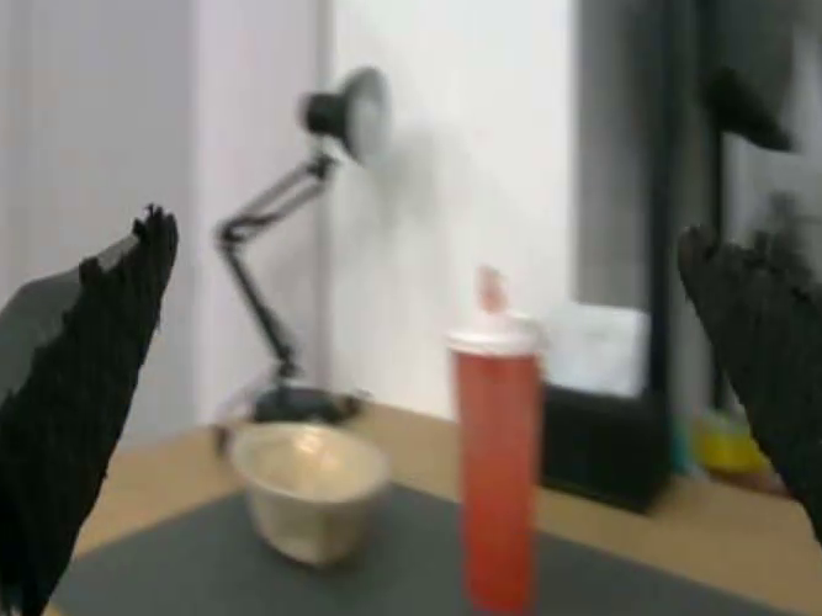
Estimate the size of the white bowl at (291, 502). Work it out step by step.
Physical size ~ 14.5 cm
Edges: (272, 545), (326, 427)
Size in pixels = sqrt((326 - 272)**2 + (545 - 427)**2) = 130 px
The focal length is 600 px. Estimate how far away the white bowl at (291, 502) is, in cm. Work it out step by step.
Depth = focal length * physical size / size in pixels = 600 * 14.5 / 130 = 66.9 cm
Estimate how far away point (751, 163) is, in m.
2.49
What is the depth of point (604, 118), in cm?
98.1
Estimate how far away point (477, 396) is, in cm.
49.8
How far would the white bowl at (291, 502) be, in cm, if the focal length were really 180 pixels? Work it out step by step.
Depth = focal length * physical size / size in pixels = 180 * 14.5 / 130 = 20.1 cm
